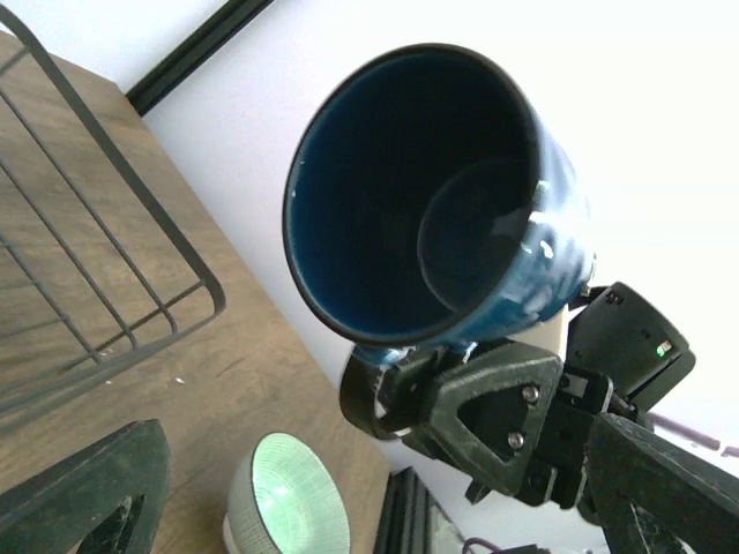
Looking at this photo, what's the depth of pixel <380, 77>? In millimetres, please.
135 millimetres.
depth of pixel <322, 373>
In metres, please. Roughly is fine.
0.66 metres.
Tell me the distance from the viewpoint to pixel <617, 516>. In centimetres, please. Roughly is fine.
8 centimetres.
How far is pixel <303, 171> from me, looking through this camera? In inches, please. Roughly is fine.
6 inches.
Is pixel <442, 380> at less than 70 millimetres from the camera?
No.
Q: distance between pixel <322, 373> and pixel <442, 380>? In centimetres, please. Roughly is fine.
52 centimetres.
